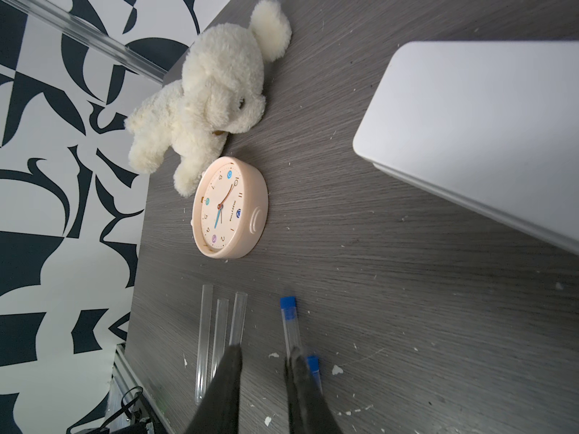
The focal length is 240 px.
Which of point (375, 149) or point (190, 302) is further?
point (190, 302)

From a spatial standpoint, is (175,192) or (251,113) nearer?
(251,113)

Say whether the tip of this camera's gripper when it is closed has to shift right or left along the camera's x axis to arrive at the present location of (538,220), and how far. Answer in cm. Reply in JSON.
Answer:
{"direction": "right", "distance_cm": 10.9}

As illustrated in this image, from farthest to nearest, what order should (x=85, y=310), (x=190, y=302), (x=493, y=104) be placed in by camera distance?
(x=85, y=310) > (x=190, y=302) > (x=493, y=104)

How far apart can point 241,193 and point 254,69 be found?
13.2cm

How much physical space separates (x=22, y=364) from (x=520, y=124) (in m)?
0.83

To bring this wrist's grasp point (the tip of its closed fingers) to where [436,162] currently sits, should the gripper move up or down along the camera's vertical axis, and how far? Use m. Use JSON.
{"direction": "up", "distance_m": 0.078}

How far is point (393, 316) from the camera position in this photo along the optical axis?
18.9 cm

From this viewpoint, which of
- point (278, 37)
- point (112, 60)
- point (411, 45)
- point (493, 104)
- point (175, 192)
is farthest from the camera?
point (112, 60)

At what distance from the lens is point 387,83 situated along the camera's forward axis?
0.15 meters

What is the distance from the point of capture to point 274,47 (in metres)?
0.30

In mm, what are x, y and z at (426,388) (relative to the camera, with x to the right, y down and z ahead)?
(92, 108, 170)

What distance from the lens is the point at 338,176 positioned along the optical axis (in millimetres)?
236

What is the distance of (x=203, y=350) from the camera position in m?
0.33

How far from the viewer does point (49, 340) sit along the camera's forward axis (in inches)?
19.88

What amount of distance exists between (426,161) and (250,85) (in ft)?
0.71

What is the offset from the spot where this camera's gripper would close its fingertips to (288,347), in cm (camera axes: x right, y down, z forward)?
(0.4, 6.8, 14.3)

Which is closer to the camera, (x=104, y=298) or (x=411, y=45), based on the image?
(x=411, y=45)

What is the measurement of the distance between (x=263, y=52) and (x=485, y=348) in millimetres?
342

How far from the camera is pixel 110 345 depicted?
0.59 meters

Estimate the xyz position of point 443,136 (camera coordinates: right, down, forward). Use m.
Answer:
(0.079, -0.039, 0.133)

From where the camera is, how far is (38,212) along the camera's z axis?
19.57 inches

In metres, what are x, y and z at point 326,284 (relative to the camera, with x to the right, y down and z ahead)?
(0.033, 0.059, 0.230)

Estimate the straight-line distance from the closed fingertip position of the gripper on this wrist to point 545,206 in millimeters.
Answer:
124

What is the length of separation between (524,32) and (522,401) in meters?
0.20

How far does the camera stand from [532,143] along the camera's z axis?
0.364ft
